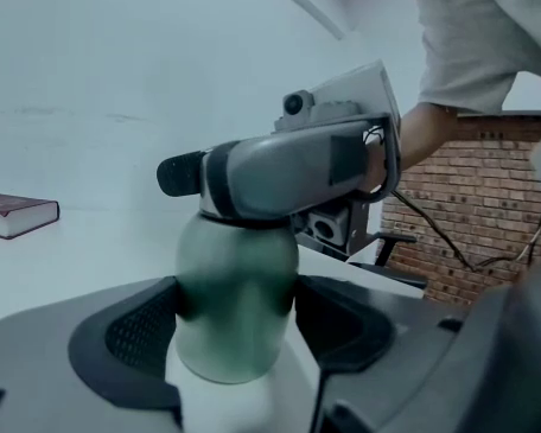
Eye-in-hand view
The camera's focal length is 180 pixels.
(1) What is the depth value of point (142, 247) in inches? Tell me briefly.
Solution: The camera is 9.9 in from point (142, 247).
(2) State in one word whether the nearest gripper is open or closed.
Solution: Open
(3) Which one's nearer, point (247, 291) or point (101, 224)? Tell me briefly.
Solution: That's point (247, 291).
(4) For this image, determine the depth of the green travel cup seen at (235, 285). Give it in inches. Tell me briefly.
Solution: 2.8 in from the camera.
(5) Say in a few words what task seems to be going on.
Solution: Gripping a green container
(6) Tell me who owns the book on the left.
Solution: I can't tell who owns the book from a photo.
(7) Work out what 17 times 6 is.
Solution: 17 times 6 is 102.
